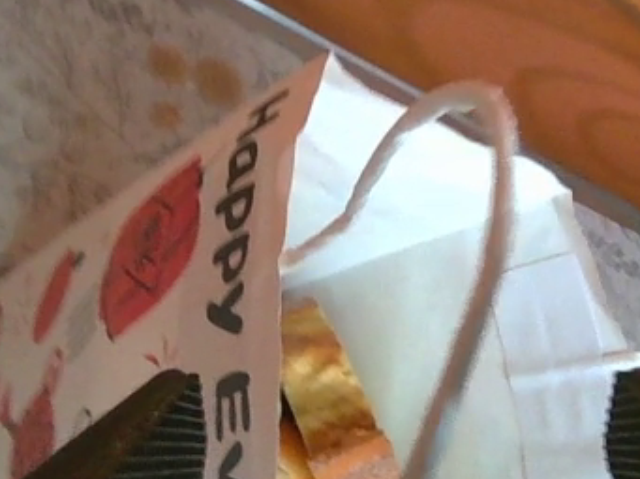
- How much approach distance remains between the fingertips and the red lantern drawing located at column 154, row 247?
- approx. 11.0 centimeters
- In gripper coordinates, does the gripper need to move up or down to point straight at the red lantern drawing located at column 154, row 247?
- down
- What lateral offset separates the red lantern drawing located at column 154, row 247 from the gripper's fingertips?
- left: 7.4 centimeters
